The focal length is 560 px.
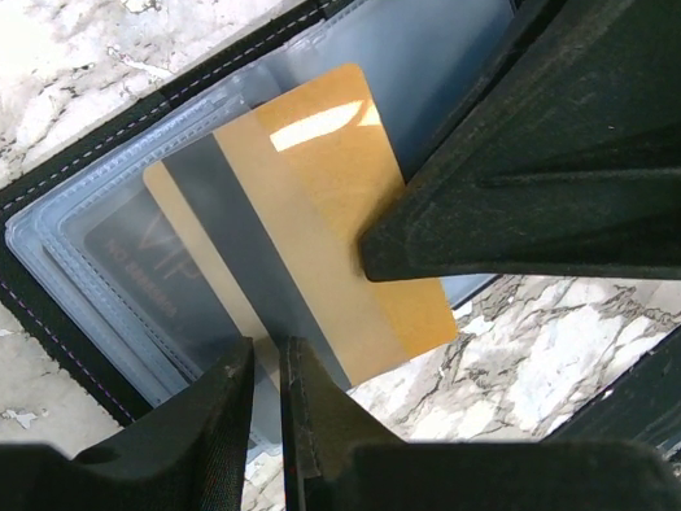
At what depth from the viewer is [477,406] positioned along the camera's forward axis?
214 mm

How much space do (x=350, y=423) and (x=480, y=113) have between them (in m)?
0.072

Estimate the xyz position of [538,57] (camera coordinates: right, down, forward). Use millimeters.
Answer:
(38, -38, 114)

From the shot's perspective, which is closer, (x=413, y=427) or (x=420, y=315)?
(x=420, y=315)

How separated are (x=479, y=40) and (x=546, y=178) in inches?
1.97

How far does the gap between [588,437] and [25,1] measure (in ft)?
0.847

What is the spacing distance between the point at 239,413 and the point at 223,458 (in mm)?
27

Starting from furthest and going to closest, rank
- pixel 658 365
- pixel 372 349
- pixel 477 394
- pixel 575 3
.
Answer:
pixel 658 365, pixel 477 394, pixel 372 349, pixel 575 3

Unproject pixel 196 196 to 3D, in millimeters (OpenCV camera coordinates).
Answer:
(-34, -14, 129)

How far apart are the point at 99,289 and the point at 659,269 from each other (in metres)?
0.125

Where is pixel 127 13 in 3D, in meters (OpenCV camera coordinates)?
(-0.047, -0.054, 0.123)

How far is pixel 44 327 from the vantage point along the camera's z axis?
12.7 cm

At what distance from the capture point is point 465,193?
0.428 feet

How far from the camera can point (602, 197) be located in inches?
5.12

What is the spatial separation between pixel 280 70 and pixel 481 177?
0.053 m

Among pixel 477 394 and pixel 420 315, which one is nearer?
pixel 420 315

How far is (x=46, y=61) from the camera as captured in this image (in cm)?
11.9

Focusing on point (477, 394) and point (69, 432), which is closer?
point (69, 432)

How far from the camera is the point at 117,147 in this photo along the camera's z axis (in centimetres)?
12.4

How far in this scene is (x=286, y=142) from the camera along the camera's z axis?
5.25 inches

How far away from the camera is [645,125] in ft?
0.396

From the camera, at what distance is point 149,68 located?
5.05 inches

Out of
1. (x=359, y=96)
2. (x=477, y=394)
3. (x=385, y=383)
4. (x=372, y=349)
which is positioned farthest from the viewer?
(x=477, y=394)
